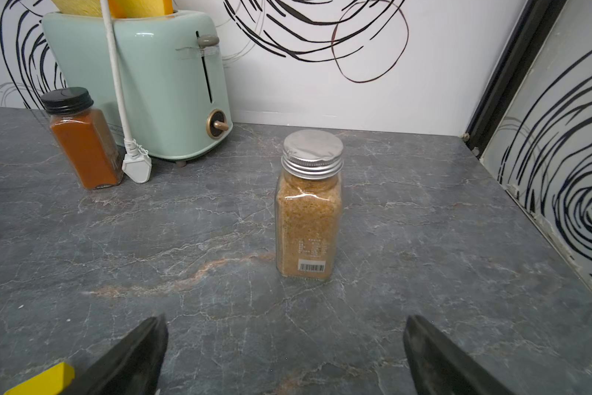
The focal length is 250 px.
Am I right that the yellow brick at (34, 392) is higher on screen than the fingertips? No.
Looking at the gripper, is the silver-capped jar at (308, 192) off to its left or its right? For the silver-capped jar at (308, 192), it's right.
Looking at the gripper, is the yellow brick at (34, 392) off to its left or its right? For the yellow brick at (34, 392), it's left.
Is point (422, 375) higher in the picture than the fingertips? No.
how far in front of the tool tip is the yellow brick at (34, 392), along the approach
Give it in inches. Around 0.7 in to go.
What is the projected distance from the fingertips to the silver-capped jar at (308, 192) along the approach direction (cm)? 8.8 cm forward.
